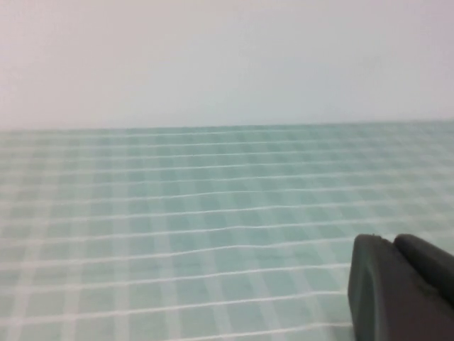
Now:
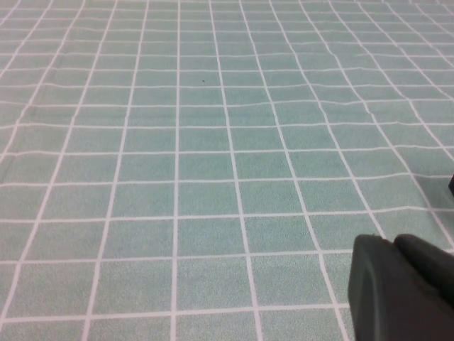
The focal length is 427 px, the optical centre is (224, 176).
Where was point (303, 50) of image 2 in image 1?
[236, 188]
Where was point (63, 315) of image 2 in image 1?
out of view
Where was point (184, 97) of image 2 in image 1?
[130, 247]
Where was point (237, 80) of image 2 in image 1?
[178, 225]
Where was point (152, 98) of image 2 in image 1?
[101, 250]
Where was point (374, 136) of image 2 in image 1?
[295, 283]
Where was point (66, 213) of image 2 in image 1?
out of view
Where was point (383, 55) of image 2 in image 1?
[303, 191]
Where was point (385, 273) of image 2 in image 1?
on the gripper
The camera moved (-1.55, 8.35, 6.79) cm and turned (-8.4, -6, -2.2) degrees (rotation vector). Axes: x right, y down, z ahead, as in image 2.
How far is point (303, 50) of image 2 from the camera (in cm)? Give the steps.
Match in image 1: (236, 188)
Lens distortion: small
Corrected for the turn = (236, 188) rotated by (8.4, 6, 2.2) degrees = (282, 126)
Shift in y = 126 − 50 = 76 px
Pixels from centre = 126 − 176 = -50 px
Depth = (focal length × move down − pixels from centre × move ahead) ÷ shift = (427 × 8.35 − (-50) × 6.79) ÷ 76 = (3565.45 − (-339.5)) ÷ 76 = 3904.95 ÷ 76 = 51.4 cm
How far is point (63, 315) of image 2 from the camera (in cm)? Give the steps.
Match in image 1: out of view, so can't triangulate
Depth by eye ≈ 24.1 cm
